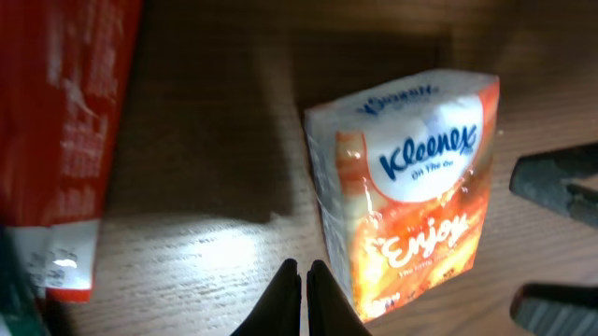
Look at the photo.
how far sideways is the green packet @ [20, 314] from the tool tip left by 0.07 metres
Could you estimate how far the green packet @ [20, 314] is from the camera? around 0.07 metres
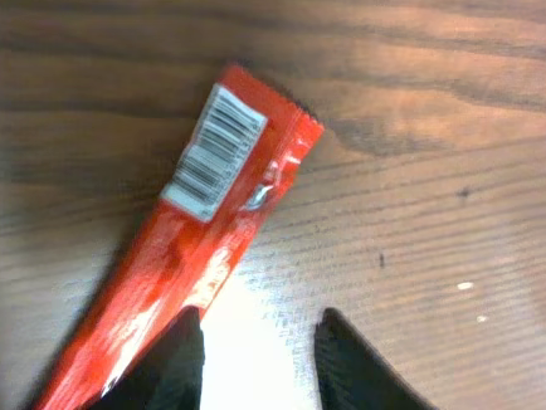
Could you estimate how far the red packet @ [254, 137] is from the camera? around 0.11 metres
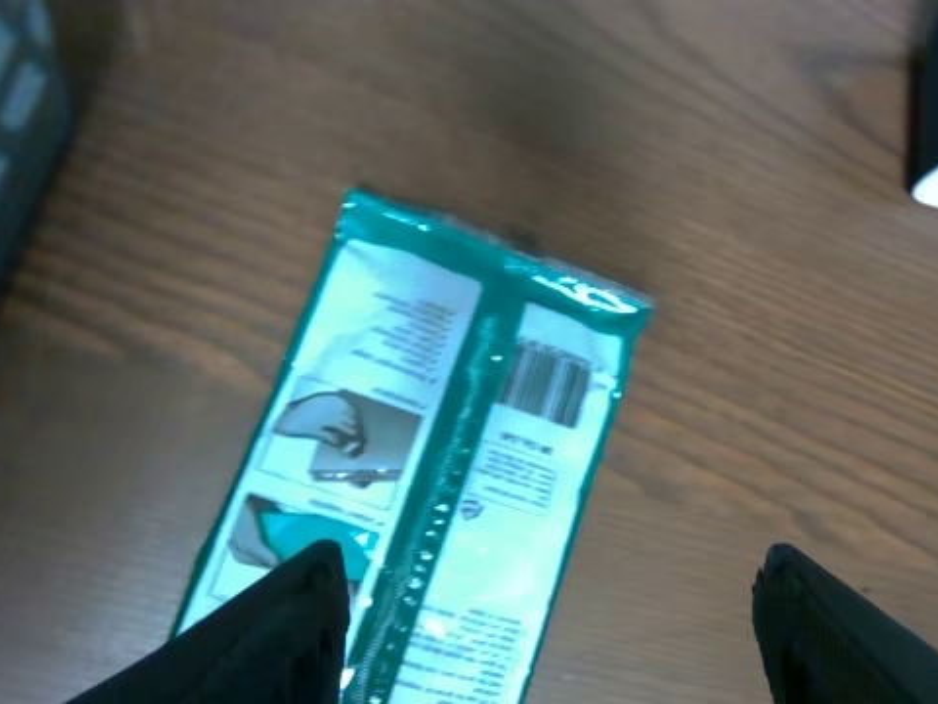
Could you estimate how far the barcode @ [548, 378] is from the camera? around 0.27 metres
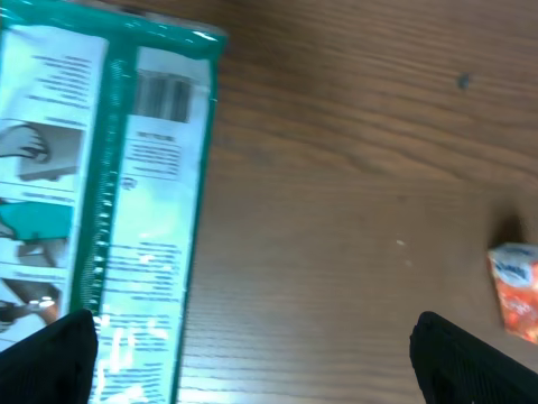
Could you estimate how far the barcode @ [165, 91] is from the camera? around 0.23 metres
